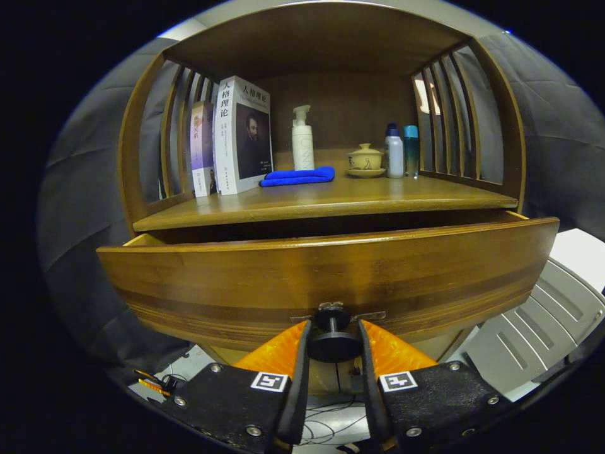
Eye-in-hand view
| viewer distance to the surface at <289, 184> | 40.9 centimeters. |
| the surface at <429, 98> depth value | 34.1 centimeters. |
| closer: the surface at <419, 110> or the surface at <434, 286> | The surface at <434, 286>. |
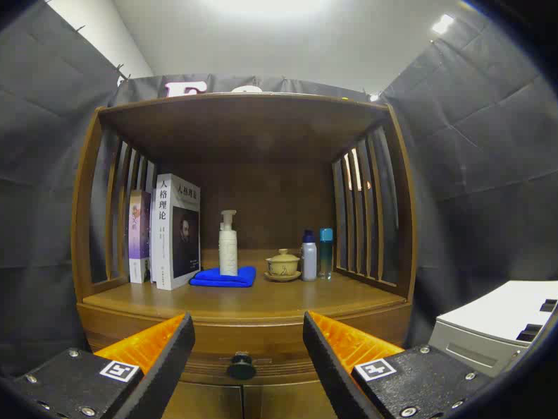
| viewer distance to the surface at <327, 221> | 77.1 centimeters. |
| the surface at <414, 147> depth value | 108.9 centimeters. |
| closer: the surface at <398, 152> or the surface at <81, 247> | The surface at <81, 247>. |
